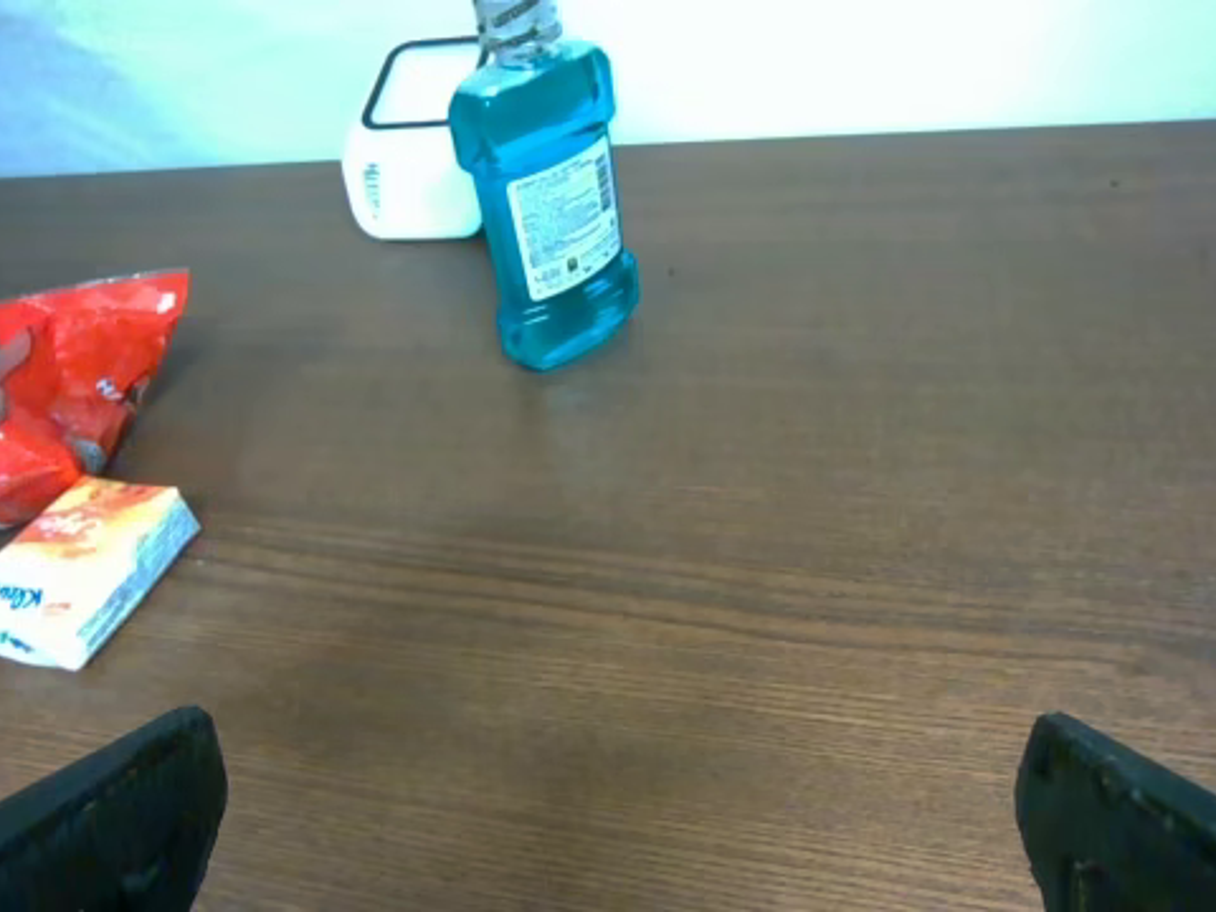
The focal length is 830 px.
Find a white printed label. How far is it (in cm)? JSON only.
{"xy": [563, 201], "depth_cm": 36.2}
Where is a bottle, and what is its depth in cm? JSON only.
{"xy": [530, 110], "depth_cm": 33.1}
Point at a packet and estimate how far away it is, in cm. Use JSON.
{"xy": [29, 431], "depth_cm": 35.6}
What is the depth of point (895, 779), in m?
0.234
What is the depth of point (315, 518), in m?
0.346
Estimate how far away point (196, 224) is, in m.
0.600
